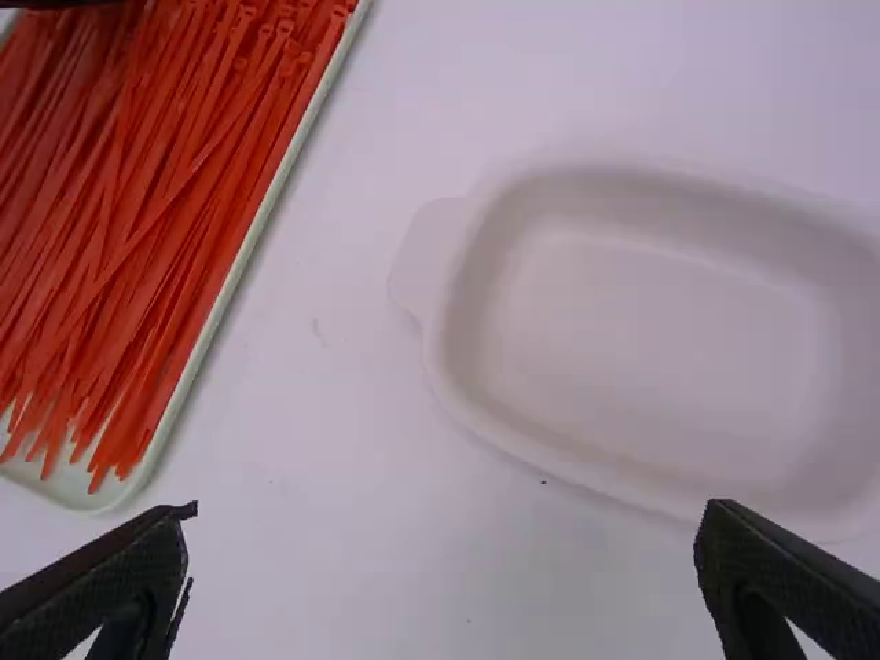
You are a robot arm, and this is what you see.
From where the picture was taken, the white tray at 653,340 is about 25.6 cm away.
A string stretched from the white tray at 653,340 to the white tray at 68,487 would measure 31.4 cm.
